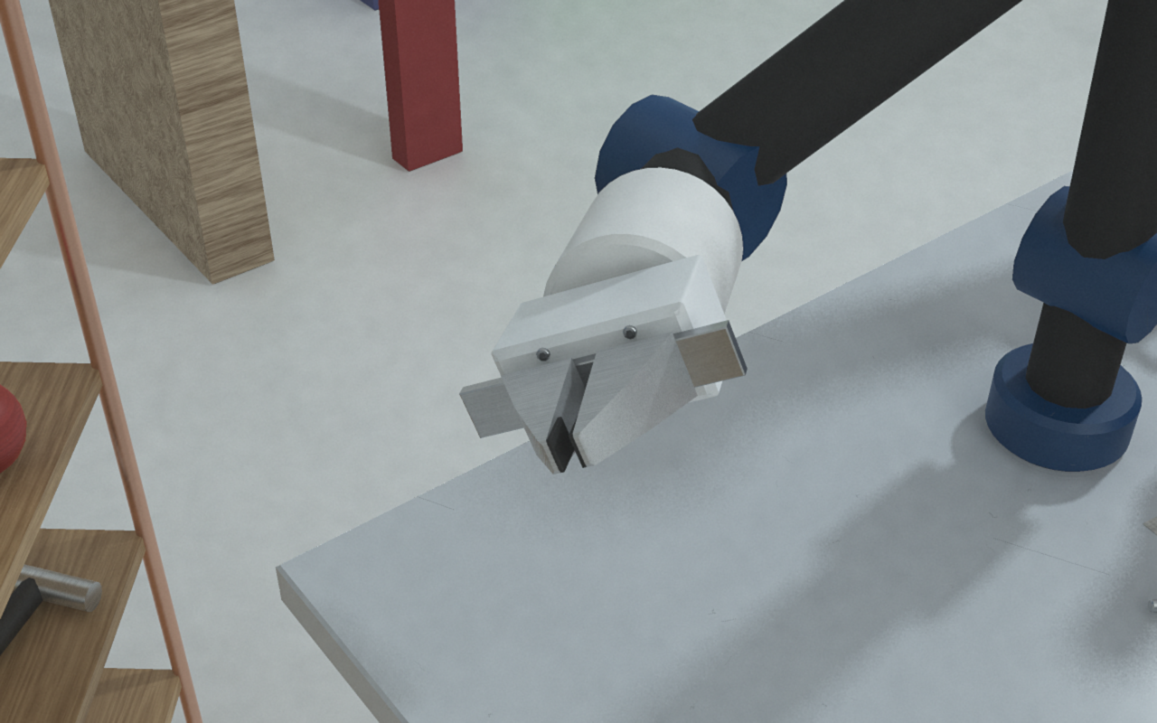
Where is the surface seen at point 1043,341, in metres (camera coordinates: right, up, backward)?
(0.250, 0.011, -0.790)

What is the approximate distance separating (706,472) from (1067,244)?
0.224 meters

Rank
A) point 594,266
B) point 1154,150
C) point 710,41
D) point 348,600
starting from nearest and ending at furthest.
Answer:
point 594,266 < point 1154,150 < point 348,600 < point 710,41

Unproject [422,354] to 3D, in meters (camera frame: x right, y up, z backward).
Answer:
(-0.237, 0.010, -2.235)

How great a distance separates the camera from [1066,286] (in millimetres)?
751

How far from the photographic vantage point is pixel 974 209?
255.3 cm

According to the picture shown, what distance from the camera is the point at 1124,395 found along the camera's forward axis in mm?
807

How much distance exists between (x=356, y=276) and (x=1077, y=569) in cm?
176.9

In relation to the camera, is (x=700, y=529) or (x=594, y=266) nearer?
(x=594, y=266)

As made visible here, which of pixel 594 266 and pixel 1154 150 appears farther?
pixel 1154 150

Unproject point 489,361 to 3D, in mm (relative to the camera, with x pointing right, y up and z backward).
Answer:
(-135, -1, -2222)

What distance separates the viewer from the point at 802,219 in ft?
8.291

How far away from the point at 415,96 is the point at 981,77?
115.0cm

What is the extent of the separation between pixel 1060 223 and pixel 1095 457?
0.448ft

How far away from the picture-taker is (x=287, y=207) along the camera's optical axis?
2.552 metres

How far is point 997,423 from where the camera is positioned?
821mm

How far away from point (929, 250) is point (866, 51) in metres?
0.365

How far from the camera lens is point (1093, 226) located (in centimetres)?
72.8

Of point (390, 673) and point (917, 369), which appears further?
point (917, 369)

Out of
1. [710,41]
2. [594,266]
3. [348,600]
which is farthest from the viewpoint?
[710,41]

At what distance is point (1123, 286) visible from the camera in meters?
0.730

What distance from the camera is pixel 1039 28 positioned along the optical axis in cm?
309.3

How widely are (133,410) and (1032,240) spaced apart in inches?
64.46
